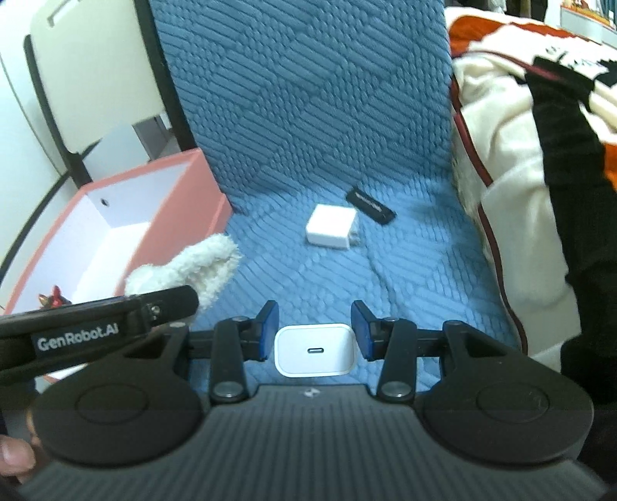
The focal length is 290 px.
how far apart the point at (346, 202) and the white charger cube located at (314, 350)
0.314 m
Which is closest to the camera between the point at (318, 272) and the point at (524, 114)?
the point at (524, 114)
How much distance separates the camera from the point at (264, 76)?
0.317 m
